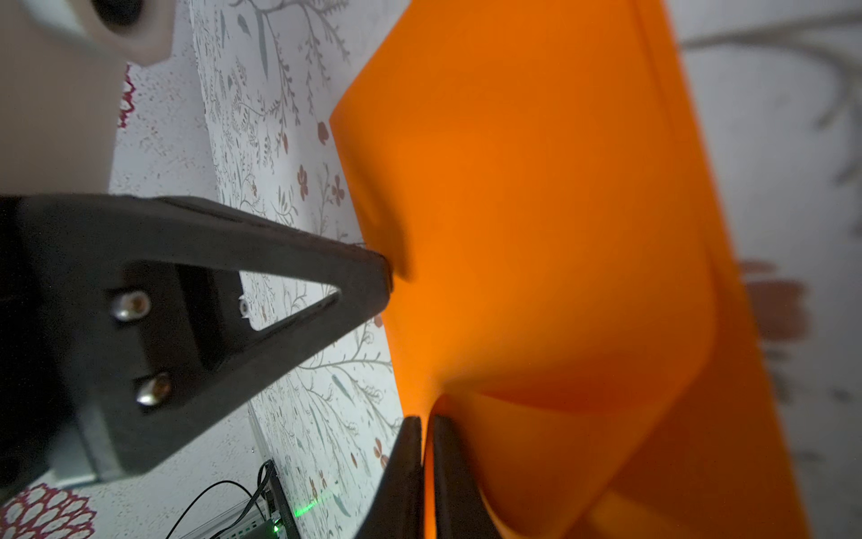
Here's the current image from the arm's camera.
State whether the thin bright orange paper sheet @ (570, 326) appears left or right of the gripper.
Right.

